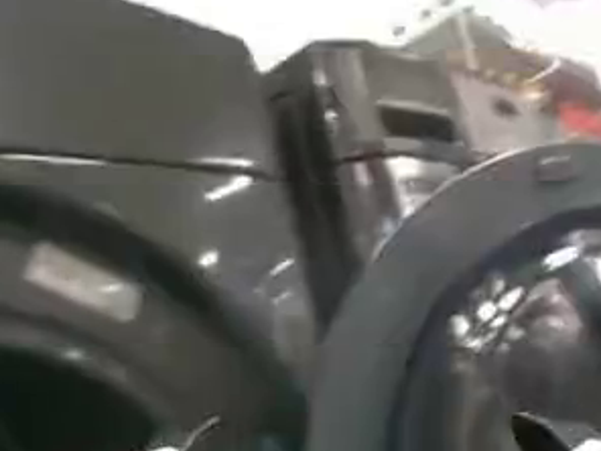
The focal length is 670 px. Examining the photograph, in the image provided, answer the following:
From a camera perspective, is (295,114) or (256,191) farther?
(295,114)

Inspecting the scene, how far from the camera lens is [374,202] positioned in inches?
26.87

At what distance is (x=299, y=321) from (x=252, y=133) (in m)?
0.168

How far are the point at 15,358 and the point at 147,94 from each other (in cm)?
21.2

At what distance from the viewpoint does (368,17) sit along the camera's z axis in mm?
2119

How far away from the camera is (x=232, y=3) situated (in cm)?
166.2

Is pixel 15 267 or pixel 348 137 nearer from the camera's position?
pixel 15 267

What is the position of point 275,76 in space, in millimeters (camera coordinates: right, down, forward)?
(-25, -157, 730)

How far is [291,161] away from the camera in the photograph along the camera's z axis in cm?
71.0

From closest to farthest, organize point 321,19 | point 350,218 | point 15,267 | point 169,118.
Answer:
point 15,267, point 169,118, point 350,218, point 321,19

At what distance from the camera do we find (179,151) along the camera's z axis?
1.698ft

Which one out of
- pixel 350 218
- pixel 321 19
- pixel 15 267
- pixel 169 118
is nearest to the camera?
pixel 15 267

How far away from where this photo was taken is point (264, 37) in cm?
171.5

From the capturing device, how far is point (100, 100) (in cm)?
47.3

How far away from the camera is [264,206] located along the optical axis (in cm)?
57.3

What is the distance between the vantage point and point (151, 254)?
1.535 feet

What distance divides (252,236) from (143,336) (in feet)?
0.433

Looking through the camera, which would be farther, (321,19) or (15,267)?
(321,19)

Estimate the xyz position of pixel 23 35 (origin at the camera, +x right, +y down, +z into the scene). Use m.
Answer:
(-0.174, -0.119, 0.443)

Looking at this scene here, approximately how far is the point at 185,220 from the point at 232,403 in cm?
13.8

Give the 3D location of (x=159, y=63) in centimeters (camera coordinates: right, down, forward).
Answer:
(-10.6, -12.2, 52.9)

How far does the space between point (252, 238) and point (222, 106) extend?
115mm

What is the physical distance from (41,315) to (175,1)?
1.231m
